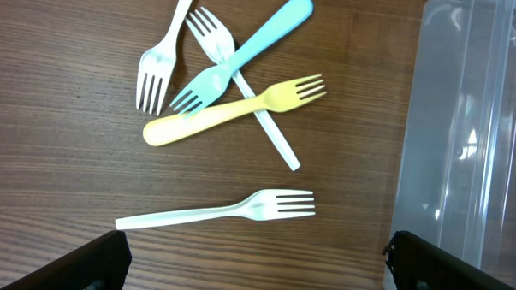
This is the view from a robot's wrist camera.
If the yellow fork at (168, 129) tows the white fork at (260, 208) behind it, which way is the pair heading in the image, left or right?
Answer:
left
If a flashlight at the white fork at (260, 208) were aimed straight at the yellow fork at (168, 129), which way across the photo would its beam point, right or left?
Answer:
left
